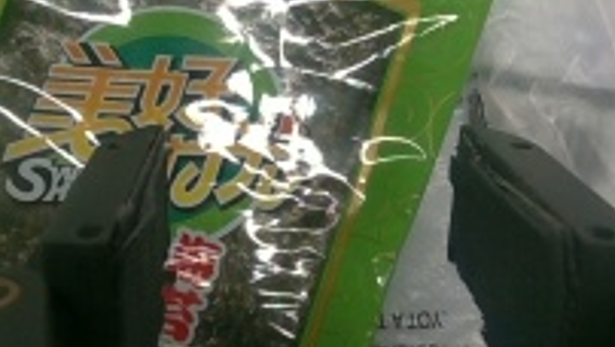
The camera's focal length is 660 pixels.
From this vantage point, how far off is the green seaweed snack packet located at <175, 108>? Roughly is fine. Answer: About 13 cm from the camera.
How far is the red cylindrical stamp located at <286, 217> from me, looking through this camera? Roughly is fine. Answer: I can't tell, because I don't see any red cylindrical stamp.
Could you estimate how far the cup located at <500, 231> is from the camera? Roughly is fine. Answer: This photo doesn't show any cup.
